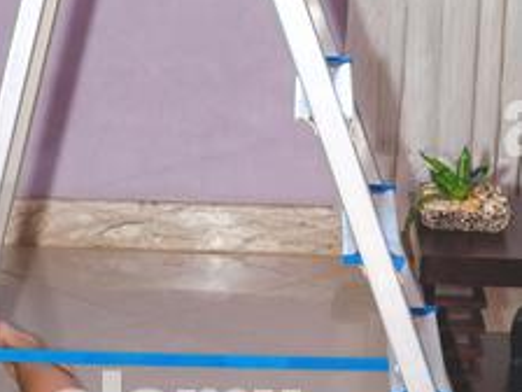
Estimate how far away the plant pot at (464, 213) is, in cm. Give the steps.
Edge pixels: (415, 209), (511, 210)
True size: about 19.0 cm
Apparent size = sqrt((511 - 415)^2 + (210 - 209)^2) = 96 px
Focal length: about 1830 px
Distance from the camera = focal length * true size / apparent size = 1830 * 19.0 / 96 = 362.2 cm
